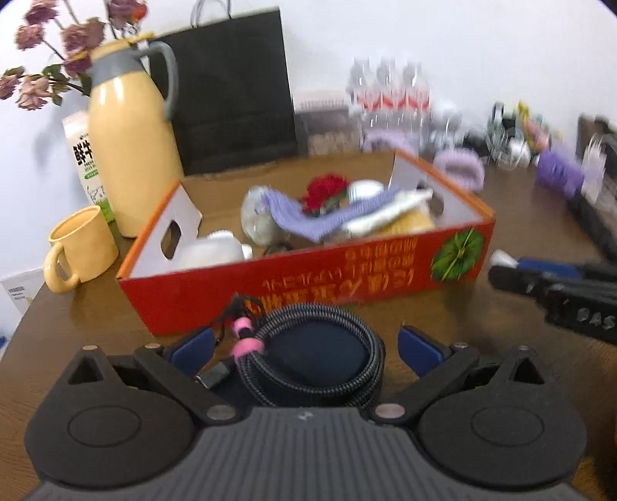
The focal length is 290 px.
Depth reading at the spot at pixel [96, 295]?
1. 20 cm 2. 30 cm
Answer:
2
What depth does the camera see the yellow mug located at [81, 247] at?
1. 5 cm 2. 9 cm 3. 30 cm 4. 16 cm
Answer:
3
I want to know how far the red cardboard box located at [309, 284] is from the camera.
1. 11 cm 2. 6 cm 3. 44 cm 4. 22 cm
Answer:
4
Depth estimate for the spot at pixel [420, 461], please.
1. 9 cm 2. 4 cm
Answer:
2
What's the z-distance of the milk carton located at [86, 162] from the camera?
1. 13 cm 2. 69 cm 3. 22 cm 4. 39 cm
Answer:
4
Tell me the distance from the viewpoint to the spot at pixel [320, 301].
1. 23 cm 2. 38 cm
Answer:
1
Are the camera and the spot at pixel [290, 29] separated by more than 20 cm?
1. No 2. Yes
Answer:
2
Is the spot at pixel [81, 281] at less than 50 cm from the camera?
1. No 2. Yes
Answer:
2
